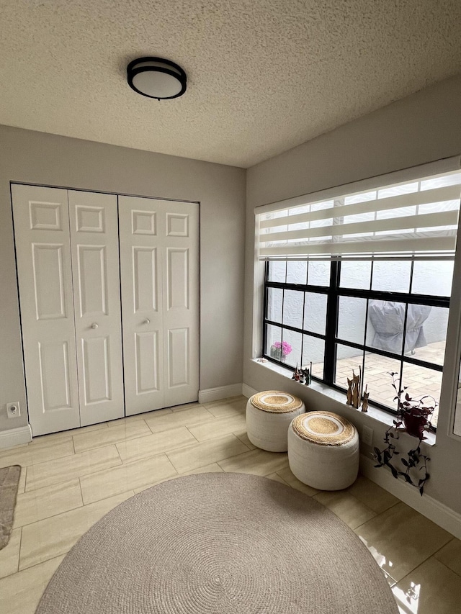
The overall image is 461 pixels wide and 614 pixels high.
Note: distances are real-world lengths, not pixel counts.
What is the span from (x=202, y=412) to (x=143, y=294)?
130 cm

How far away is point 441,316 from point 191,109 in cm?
199

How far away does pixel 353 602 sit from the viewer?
1.44m

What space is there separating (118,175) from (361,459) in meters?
2.93

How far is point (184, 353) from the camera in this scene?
3.38 meters

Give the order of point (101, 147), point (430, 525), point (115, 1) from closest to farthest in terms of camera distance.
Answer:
point (115, 1)
point (430, 525)
point (101, 147)

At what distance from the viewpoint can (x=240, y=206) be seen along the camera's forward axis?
3467 mm

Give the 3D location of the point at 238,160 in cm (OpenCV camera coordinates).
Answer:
(8, -140, 317)

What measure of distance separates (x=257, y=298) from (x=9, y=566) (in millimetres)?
2670

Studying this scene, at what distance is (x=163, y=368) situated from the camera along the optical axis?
328cm

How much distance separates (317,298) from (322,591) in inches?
75.2

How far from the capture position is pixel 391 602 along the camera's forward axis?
145 cm

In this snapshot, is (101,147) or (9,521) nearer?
(9,521)

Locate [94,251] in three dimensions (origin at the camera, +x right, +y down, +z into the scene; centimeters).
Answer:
(-116, -47, 282)

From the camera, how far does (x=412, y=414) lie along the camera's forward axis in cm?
195

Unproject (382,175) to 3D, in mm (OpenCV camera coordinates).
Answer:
(958, -829, 2082)

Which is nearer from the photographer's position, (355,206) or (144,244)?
(355,206)

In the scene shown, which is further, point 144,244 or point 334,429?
point 144,244

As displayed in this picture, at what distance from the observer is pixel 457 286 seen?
1.75 meters

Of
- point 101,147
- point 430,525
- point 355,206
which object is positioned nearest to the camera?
point 430,525

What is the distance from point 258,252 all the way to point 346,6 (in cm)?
221

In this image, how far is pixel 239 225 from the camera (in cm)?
349

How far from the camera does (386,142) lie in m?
2.06
